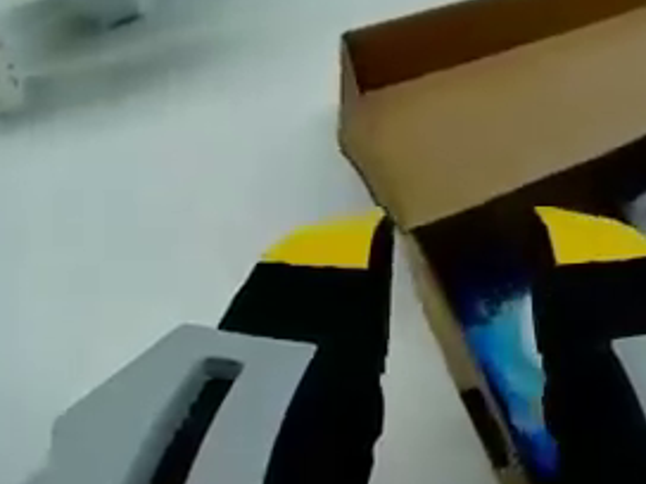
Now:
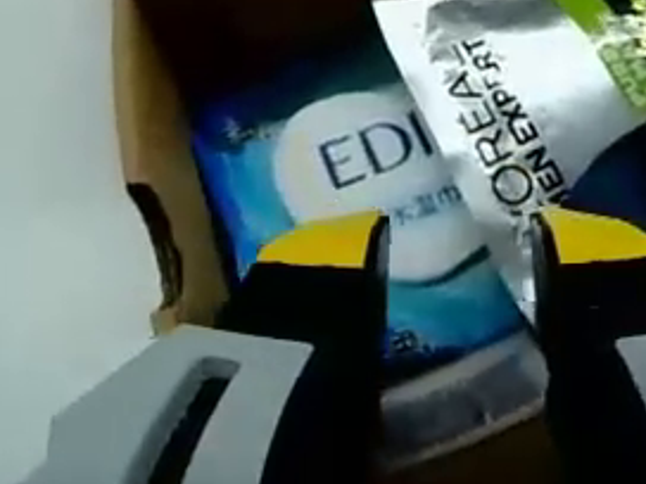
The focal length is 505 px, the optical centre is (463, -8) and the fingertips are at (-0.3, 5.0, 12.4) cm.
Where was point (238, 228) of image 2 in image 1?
[506, 387]
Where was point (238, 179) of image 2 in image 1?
[492, 344]
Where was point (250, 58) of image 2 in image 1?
[497, 251]
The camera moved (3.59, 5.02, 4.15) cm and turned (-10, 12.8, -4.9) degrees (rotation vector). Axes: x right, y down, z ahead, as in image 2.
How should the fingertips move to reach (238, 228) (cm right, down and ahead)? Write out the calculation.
In image 1: (506, 387)
Lens distortion: too large to triangulate
Depth by eye ~ 12.9 cm
Right of the camera ~ -6.8 cm
Down from the camera ~ 7.1 cm
From the fingertips = (right, down, depth) - fingertips = (-6.8, 7.1, 12.9) - (-0.3, 5.0, 12.4) = (-6.5, 2.1, 0.5) cm
If I closed now, would that point be between the fingertips? no
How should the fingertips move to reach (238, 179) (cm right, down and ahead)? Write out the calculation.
In image 1: (492, 344)
Lens distortion: too large to triangulate
Depth by eye ~ 14.5 cm
Right of the camera ~ -7.3 cm
Down from the camera ~ 6.1 cm
From the fingertips = (right, down, depth) - fingertips = (-7.3, 6.1, 14.5) - (-0.3, 5.0, 12.4) = (-7.0, 1.1, 2.1) cm
If I closed now, would that point be between the fingertips? no
